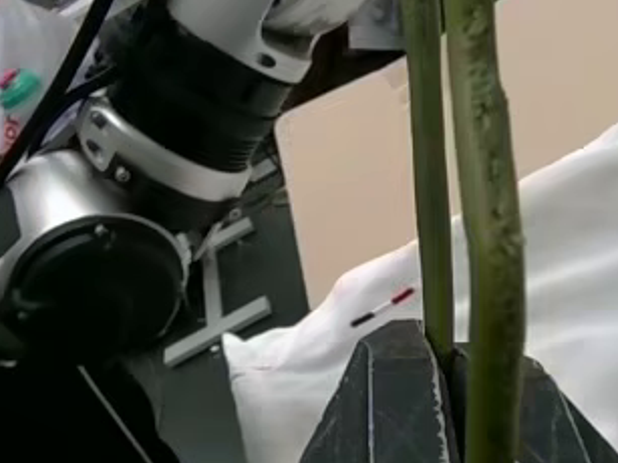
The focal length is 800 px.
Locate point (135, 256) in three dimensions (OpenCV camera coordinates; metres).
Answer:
(-0.058, 0.009, 0.278)

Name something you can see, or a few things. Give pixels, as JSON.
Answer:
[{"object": "green wire", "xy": [482, 129]}]

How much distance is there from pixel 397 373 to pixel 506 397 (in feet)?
0.05

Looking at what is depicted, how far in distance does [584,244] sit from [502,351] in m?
0.31

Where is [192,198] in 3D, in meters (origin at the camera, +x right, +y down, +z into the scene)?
(-0.041, -0.011, 0.291)

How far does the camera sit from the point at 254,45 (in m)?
0.27

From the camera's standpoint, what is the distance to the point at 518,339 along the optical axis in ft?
0.20

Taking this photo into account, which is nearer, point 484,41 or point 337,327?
point 484,41

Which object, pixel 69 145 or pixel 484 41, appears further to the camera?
pixel 69 145

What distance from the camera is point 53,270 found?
27.1 centimetres

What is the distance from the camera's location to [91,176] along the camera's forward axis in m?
0.29

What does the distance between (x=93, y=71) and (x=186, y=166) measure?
0.05 m

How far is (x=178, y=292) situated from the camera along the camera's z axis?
0.966 feet

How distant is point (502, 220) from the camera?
0.06m

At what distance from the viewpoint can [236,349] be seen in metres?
0.41

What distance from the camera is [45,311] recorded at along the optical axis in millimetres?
278

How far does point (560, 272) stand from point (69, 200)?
0.21 meters

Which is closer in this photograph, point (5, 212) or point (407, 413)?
point (407, 413)
